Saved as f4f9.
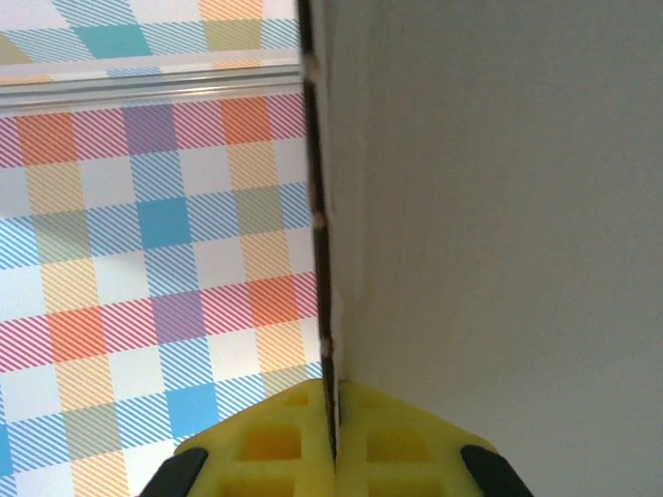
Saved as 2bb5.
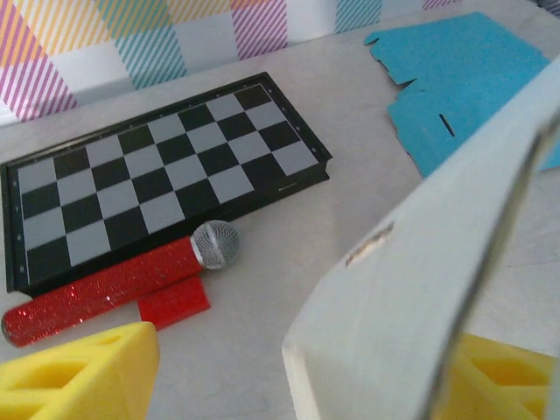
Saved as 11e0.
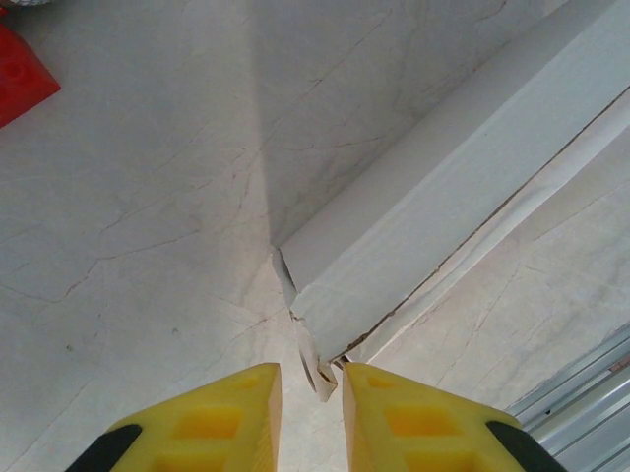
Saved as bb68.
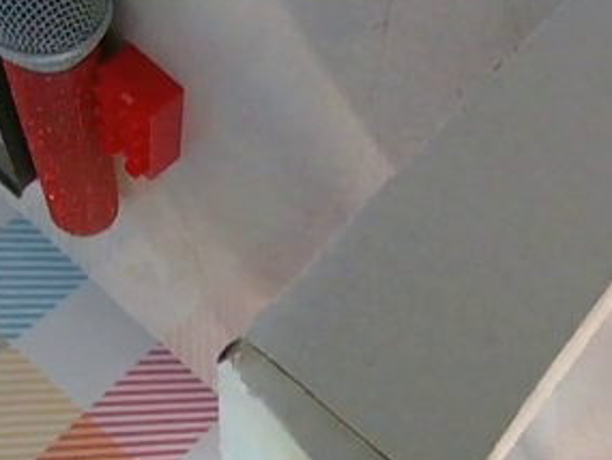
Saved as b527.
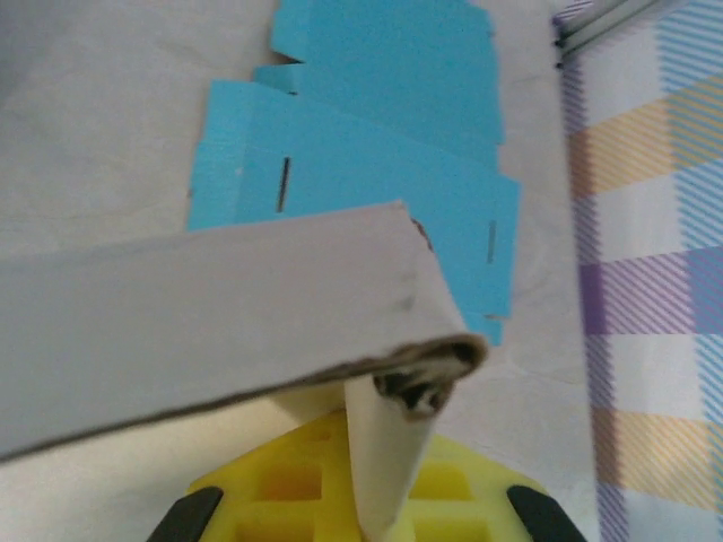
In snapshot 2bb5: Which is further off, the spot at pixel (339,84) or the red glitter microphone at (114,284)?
the spot at pixel (339,84)
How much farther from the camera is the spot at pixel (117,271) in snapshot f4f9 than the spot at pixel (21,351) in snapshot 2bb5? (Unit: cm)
40.6 centimeters
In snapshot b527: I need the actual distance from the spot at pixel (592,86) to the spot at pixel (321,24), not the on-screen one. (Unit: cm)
40.3 centimeters
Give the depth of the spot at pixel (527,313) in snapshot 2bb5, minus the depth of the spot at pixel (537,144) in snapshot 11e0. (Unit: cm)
20.4 centimeters
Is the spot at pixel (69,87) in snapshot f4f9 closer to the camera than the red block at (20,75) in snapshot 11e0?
no
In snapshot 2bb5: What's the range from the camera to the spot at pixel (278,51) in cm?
57.5 centimeters
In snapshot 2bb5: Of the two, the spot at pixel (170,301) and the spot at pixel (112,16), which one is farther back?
the spot at pixel (112,16)
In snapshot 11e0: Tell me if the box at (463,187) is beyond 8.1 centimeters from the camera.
yes
